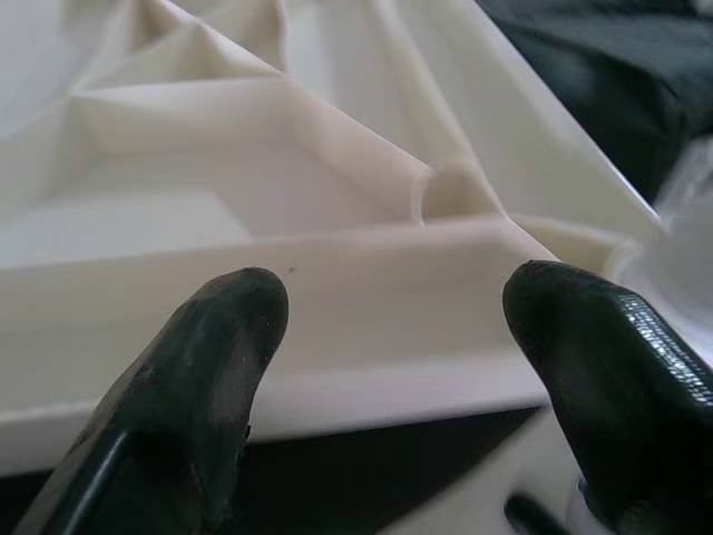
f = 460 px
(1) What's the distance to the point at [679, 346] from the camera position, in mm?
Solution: That's 63 millimetres.
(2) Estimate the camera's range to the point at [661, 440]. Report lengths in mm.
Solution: The point at [661, 440] sits about 58 millimetres away.
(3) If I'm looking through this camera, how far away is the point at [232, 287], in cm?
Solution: 8.4 centimetres from the camera.
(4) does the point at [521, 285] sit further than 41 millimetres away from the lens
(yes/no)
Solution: yes
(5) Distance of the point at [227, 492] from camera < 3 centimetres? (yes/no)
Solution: no
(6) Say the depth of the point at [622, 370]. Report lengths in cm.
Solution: Roughly 6.4 centimetres.
